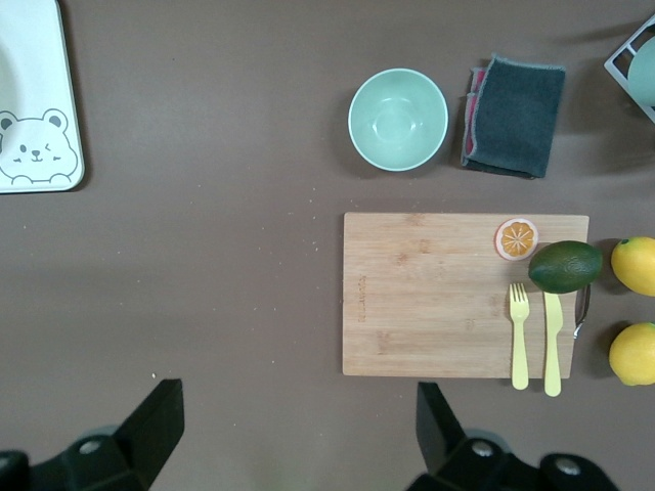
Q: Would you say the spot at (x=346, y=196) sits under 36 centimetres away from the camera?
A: No.
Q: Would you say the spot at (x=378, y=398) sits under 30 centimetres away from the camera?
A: No.
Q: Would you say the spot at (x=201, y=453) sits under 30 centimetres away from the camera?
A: No.
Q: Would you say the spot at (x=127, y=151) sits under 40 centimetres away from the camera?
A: No.
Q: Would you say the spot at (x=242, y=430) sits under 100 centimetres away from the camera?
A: Yes.
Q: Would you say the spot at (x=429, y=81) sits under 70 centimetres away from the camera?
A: Yes.
